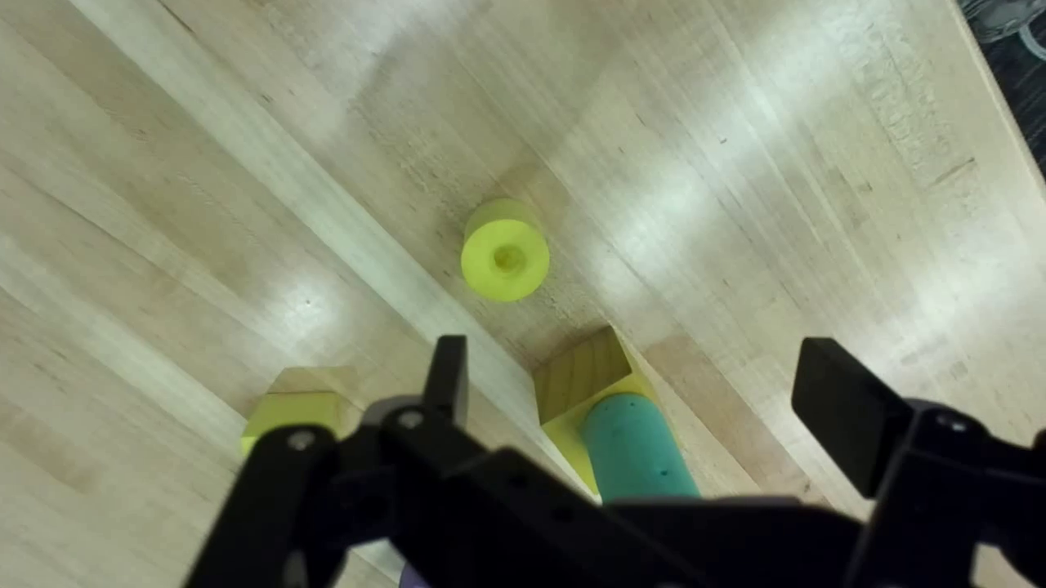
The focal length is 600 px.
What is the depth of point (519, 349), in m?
0.315
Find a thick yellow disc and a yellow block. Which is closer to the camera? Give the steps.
Thick yellow disc: pixel (504, 282), depth: about 25.8 cm
Yellow block: pixel (583, 371), depth: about 29.0 cm
Comparison: 25.8 < 29.0
Closer: thick yellow disc
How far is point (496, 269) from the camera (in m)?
0.261
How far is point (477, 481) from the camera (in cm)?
8.9
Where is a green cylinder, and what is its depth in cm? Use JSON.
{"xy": [638, 449], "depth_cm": 23.8}
